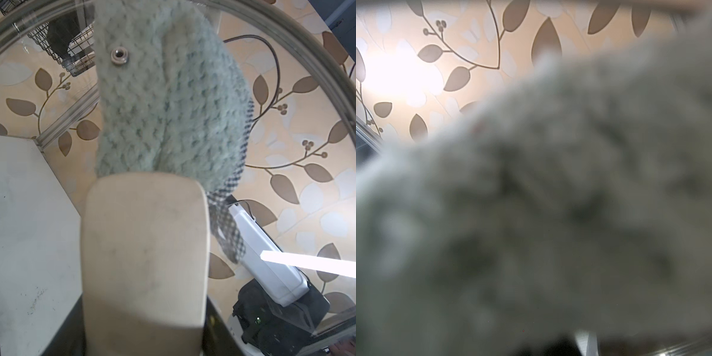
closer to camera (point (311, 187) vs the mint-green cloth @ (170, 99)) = The mint-green cloth @ (170, 99)
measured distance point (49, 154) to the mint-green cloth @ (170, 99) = 78.0 cm
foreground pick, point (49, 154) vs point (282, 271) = Point (282, 271)
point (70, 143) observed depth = 72.9 cm
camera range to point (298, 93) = 69.5 cm
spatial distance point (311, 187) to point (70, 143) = 82.0 cm
